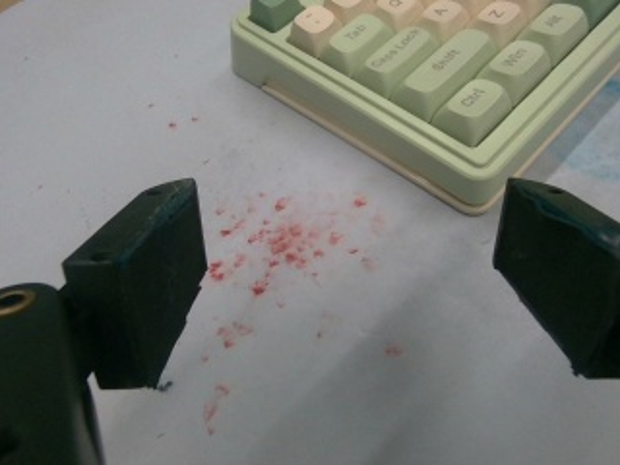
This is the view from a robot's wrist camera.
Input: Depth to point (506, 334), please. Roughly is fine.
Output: 12 centimeters
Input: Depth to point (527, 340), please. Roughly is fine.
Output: 12 centimeters
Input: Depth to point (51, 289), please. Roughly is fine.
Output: 8 centimeters
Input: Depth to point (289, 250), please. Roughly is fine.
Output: 16 centimeters
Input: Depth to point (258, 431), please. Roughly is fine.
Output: 13 centimeters
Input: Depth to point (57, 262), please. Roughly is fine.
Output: 18 centimeters
